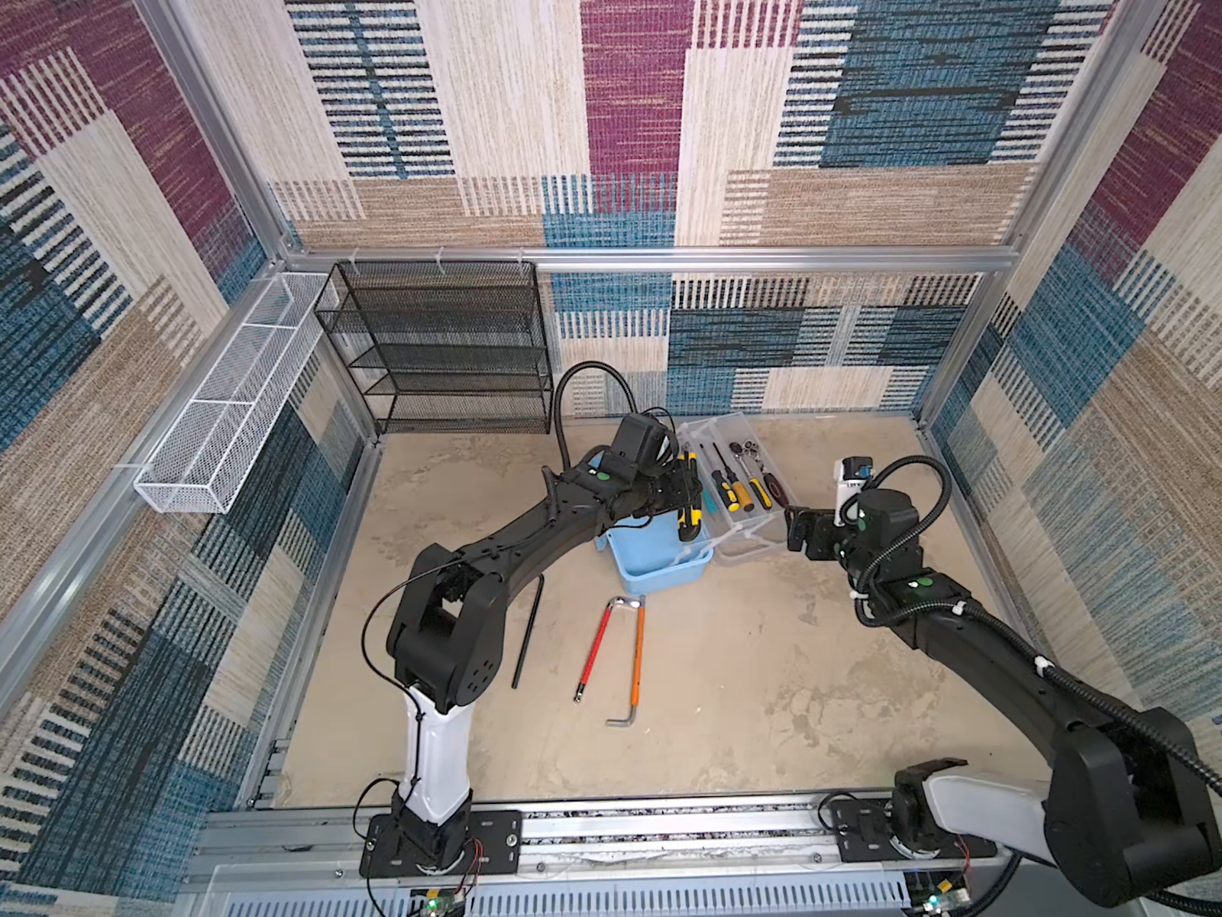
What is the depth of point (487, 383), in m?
1.188
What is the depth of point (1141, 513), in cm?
74.9
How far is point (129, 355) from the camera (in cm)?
67.0
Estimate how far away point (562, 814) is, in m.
0.783
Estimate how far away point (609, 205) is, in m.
0.912
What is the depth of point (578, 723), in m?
0.846
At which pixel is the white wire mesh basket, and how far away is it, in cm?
(201, 464), 71.8 cm
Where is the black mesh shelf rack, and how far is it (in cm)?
(431, 348), 112.5 cm
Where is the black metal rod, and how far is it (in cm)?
(515, 678), 89.0 cm
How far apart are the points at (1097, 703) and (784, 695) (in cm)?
45.6
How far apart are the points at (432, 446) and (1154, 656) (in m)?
1.210
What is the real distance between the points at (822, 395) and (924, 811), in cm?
81.1
